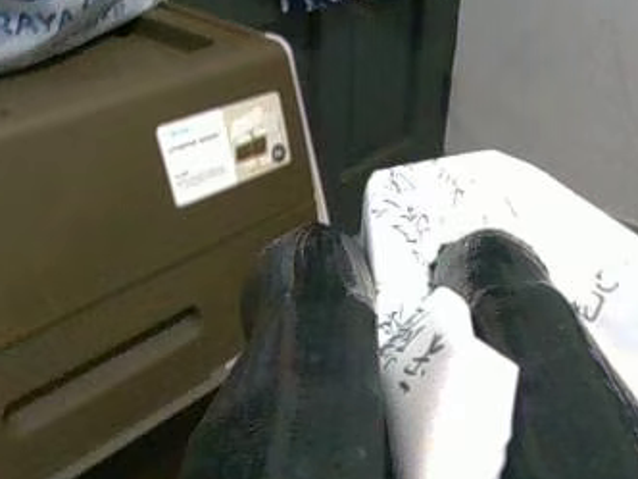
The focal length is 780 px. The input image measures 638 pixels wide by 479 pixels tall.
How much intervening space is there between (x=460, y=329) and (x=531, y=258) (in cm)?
2.0

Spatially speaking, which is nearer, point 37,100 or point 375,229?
point 375,229

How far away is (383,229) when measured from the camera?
101 mm

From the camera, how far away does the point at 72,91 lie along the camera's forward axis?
46.7 cm

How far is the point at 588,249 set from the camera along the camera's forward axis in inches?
4.21

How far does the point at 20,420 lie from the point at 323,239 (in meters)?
0.412

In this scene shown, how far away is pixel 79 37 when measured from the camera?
0.564m

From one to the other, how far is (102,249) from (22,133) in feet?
0.262

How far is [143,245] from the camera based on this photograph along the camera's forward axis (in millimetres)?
479

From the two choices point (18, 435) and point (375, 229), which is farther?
point (18, 435)

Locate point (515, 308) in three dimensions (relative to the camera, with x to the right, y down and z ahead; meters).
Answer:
(0.019, 0.007, 0.074)

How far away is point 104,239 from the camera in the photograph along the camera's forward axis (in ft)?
1.511

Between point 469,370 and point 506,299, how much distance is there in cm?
1.2

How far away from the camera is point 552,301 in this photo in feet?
0.248

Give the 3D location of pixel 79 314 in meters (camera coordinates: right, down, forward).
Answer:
(-0.139, 0.043, 0.457)

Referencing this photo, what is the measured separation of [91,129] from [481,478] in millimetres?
422

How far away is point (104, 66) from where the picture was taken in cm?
54.2

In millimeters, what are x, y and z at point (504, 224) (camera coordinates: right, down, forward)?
(26, -2, 108)

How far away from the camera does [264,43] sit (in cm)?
54.0
